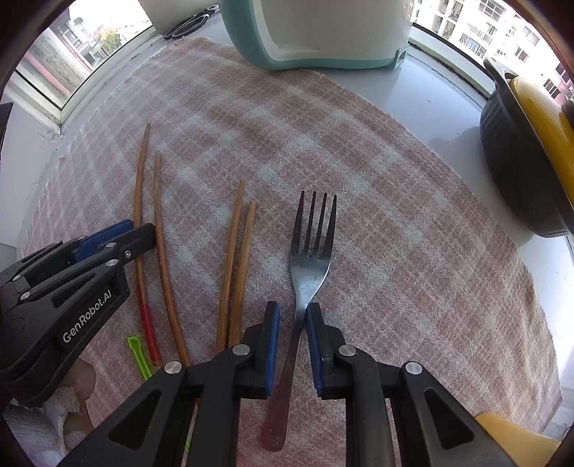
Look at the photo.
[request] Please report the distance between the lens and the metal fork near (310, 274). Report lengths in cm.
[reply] Approx. 12.8 centimetres.
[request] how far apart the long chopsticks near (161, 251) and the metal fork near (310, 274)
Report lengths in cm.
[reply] Approx. 10.5 centimetres.
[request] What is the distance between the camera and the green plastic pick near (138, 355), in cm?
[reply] Approx. 12.8 centimetres.
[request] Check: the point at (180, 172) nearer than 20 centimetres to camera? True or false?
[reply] True.
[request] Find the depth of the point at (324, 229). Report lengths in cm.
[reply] Approx. 13.3 centimetres.
